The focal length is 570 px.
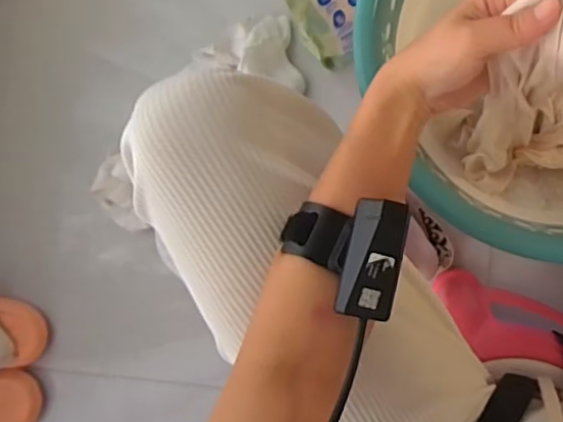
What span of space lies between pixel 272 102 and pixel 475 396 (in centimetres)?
28.9

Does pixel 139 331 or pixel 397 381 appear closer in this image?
pixel 397 381

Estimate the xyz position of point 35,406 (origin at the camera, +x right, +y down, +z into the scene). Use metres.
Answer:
(-0.335, 0.283, 0.982)

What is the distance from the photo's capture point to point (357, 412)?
0.435 m

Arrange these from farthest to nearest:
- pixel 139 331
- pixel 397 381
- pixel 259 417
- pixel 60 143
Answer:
1. pixel 60 143
2. pixel 139 331
3. pixel 397 381
4. pixel 259 417

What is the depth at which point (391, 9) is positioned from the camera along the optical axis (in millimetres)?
503

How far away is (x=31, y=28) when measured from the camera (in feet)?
3.476

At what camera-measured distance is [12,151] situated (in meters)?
1.067

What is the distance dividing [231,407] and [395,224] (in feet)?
0.447

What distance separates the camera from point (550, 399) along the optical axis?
445 millimetres

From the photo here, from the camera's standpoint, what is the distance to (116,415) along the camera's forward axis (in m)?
1.023

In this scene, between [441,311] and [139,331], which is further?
[139,331]

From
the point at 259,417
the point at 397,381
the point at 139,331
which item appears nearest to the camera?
the point at 259,417

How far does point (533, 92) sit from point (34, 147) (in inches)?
36.23

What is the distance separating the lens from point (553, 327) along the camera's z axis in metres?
0.605

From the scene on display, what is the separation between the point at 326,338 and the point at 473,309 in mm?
371

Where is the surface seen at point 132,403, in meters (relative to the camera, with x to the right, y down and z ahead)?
(-0.216, 0.305, 1.029)

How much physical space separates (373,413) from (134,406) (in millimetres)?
678

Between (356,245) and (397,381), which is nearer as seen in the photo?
(356,245)

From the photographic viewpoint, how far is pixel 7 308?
37.88 inches

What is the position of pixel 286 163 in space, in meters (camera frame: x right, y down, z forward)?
(0.009, -0.033, 0.408)

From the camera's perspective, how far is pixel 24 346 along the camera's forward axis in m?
0.963

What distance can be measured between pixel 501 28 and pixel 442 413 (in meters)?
0.303
